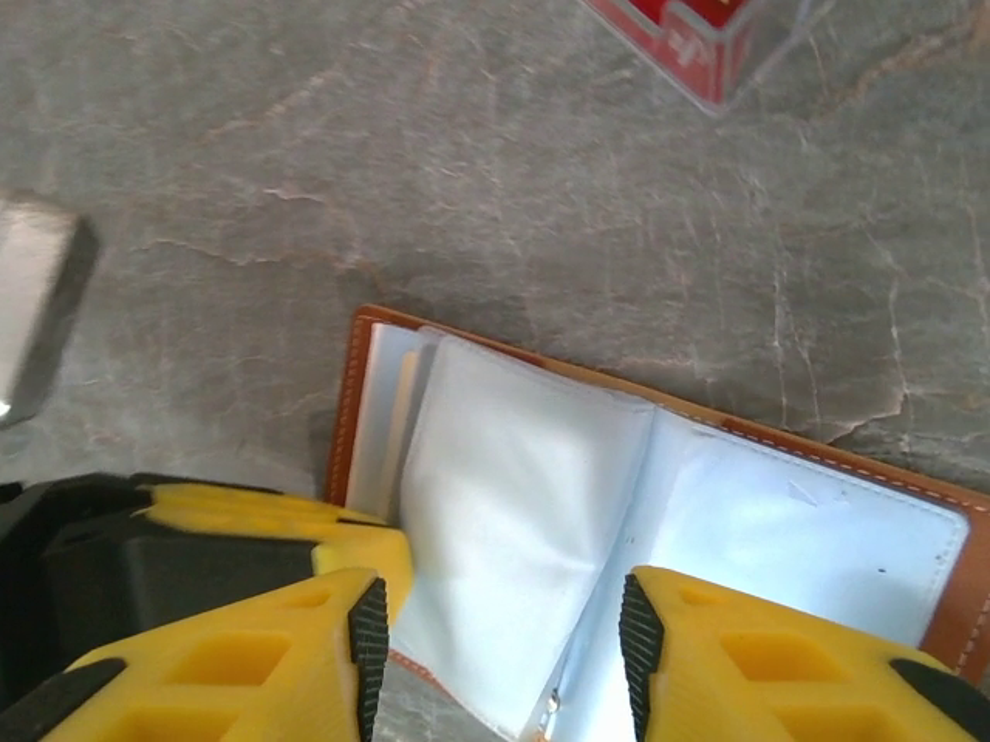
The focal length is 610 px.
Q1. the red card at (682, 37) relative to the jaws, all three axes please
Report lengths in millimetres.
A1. 38 millimeters to the right, 79 millimeters up and 76 millimeters forward.

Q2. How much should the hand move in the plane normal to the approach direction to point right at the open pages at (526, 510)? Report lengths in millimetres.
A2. 6 millimeters to the right and 24 millimeters down.

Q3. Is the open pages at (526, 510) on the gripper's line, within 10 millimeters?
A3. No.

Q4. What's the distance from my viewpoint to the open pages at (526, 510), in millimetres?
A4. Approx. 147 millimeters.

